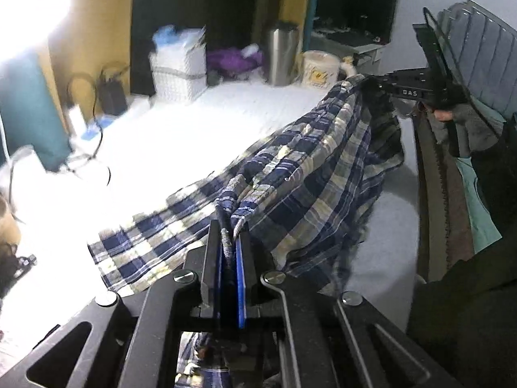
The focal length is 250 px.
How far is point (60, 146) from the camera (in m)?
0.380
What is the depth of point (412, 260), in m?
0.257
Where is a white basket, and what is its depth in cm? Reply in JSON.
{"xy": [184, 83], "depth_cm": 51.2}
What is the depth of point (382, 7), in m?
1.309
